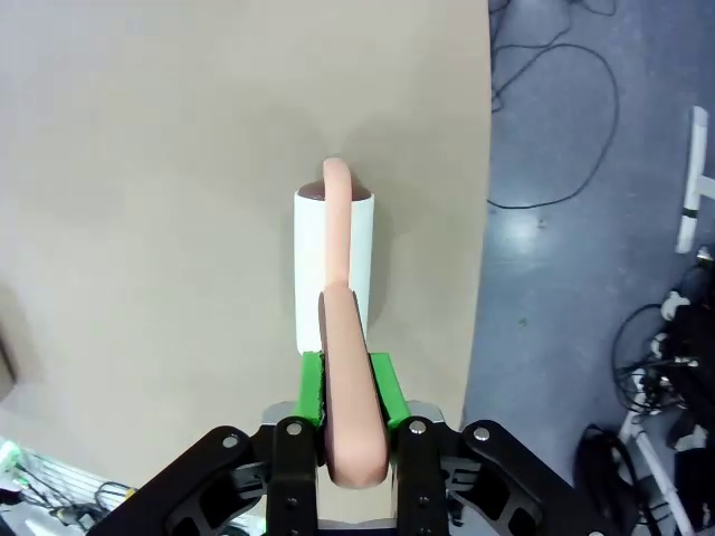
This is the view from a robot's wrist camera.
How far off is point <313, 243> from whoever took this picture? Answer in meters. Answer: ~0.216 m
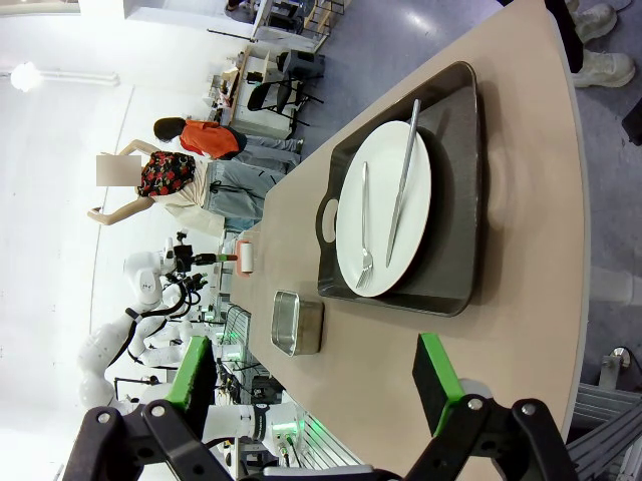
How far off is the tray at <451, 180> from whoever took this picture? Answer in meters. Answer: ~0.401 m
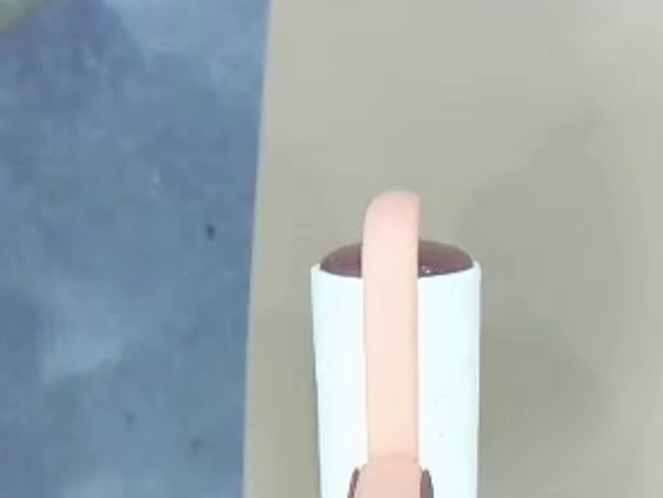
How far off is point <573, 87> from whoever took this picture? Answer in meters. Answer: ~0.266 m
